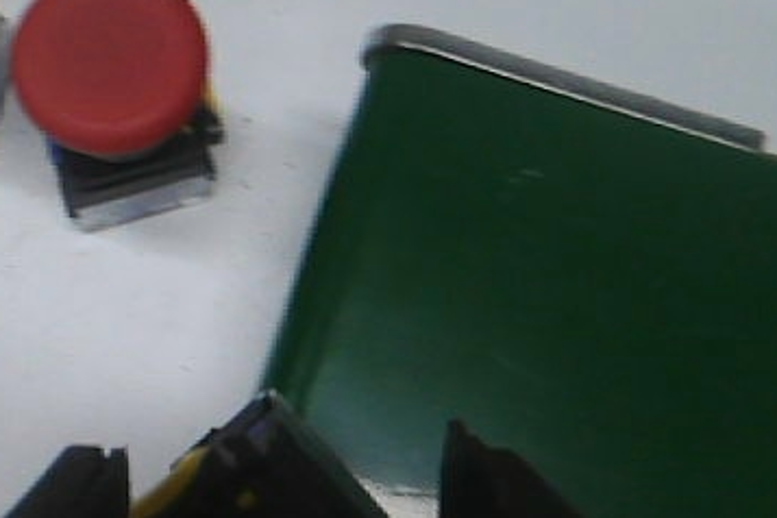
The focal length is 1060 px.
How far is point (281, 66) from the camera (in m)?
0.287
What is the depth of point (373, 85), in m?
0.219
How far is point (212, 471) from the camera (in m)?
0.120
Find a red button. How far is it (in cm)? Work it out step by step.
Position in the image: (112, 51)
Endpoints: (25, 104), (198, 17)
Apparent span = sqrt((198 - 25)^2 + (104 - 17)^2) = 194 px
Actual span: about 3.7 cm
Depth = focal length * actual span / apparent span = 1060 * 3.7 / 194 = 20.2 cm
